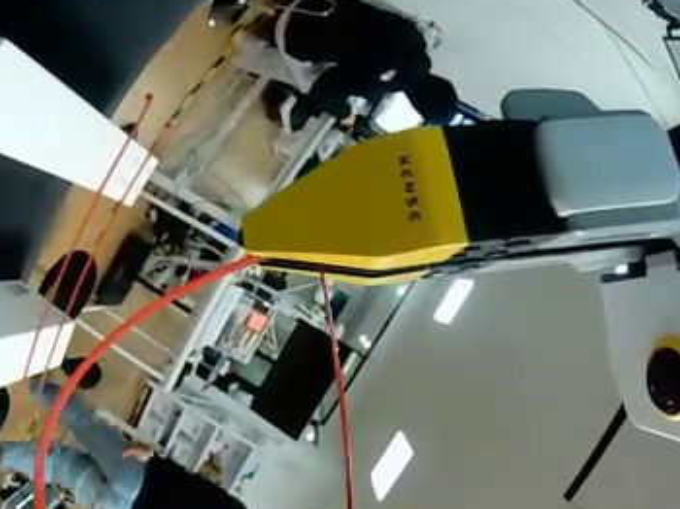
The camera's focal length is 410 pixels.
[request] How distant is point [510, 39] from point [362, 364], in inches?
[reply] It comes to 197.5 inches.
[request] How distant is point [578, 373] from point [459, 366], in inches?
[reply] It comes to 63.5 inches.
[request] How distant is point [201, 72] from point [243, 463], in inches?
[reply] It comes to 157.9 inches.
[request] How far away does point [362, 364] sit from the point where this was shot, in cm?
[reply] It's about 616.3 centimeters away.
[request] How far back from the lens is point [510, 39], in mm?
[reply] Looks like 2439 millimeters.
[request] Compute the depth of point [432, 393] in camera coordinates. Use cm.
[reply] Depth: 371.8 centimeters.
